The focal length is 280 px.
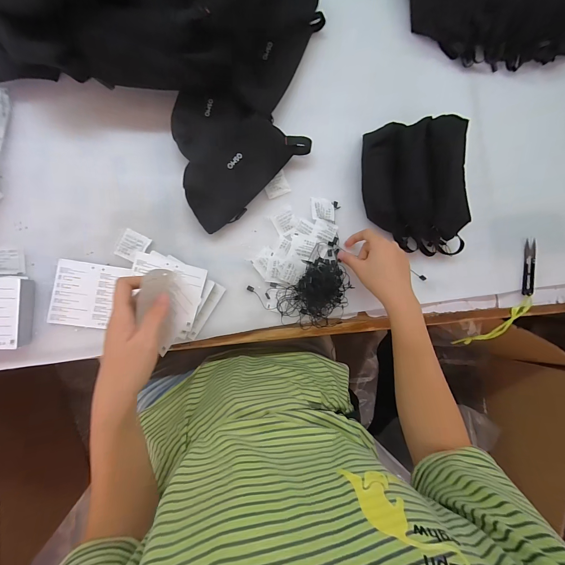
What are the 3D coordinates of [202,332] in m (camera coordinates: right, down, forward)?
(-0.119, 0.075, 0.408)

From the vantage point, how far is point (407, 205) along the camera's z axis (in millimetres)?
441

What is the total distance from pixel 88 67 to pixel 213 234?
251mm

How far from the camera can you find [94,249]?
1.296 ft

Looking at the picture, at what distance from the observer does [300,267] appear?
0.438 m

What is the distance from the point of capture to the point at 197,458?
0.907 feet

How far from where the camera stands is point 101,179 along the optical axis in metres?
0.408

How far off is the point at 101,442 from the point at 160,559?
115 millimetres

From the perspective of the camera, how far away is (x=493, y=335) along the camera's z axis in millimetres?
540

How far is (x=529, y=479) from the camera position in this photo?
93.7 centimetres

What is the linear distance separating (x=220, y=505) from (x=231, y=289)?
26.4 cm

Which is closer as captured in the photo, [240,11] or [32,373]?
[240,11]

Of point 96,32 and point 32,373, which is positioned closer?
point 96,32

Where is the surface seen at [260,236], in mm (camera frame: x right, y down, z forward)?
(-35, -72, 439)

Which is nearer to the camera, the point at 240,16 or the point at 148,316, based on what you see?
the point at 148,316

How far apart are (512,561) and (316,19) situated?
2.283 ft

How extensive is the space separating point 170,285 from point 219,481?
0.203 metres

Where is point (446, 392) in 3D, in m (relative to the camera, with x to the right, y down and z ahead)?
(0.214, 0.144, 0.362)

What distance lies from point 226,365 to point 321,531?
26.5 centimetres

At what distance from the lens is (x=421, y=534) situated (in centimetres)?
19.6

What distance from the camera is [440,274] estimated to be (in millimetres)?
489

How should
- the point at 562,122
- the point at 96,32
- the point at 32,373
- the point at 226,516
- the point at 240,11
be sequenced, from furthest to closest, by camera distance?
the point at 32,373 → the point at 562,122 → the point at 240,11 → the point at 96,32 → the point at 226,516

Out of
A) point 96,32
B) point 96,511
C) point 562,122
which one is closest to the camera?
point 96,511
